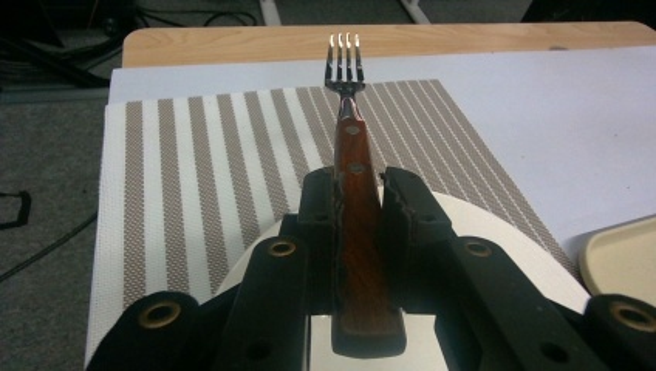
The range from the camera to the striped placemat located at (194, 163) is 237 millimetres.
Relative to the camera, the wooden-handled steel fork located at (351, 178) sits at a depth of 124 millimetres.
Out of the surface at (458, 79) and the surface at (410, 33), closest to the camera is the surface at (458, 79).
The striped placemat located at (194, 163) lies at a distance from the wooden-handled steel fork located at (351, 178) of about 154 millimetres.
